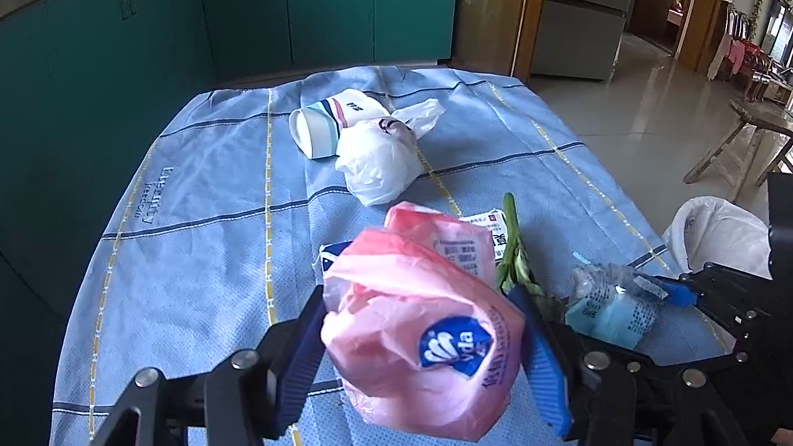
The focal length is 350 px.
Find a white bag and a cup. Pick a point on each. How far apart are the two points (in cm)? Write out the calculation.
White bag: at (377, 151), depth ≈ 25.6 cm
Cup: at (317, 125), depth ≈ 31.0 cm
Offset across the image ≈ 7.1 cm
Depth offset = 31.0 − 25.6 = 5.4 cm
Total distance = √(offset across the image² + depth offset²) = √(7.1² + 5.4²) = 8.9 cm
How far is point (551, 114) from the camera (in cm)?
44.7
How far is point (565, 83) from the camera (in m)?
1.88
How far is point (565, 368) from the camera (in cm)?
7.1
